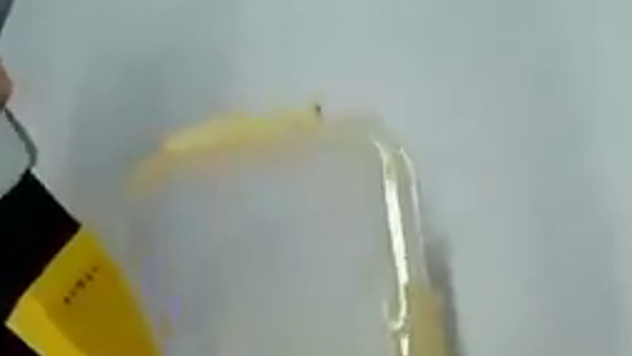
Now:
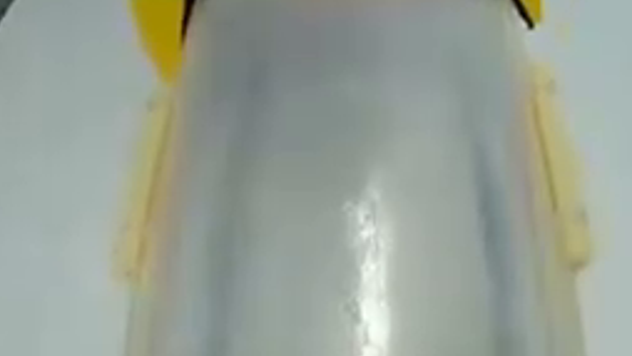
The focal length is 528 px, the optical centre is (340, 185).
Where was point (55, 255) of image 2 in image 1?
[49, 127]
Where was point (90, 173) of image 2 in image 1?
[70, 73]
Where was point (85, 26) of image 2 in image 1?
out of view
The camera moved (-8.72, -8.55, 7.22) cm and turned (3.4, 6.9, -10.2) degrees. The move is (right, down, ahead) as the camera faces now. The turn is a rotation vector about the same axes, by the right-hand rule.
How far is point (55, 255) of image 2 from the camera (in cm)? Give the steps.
Same point in image 1: (49, 127)
Lens distortion: too large to triangulate
Estimated depth ≈ 20.5 cm
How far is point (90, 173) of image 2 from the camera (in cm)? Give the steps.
Same point in image 1: (70, 73)
Lens distortion: too large to triangulate
Estimated depth ≈ 22.5 cm
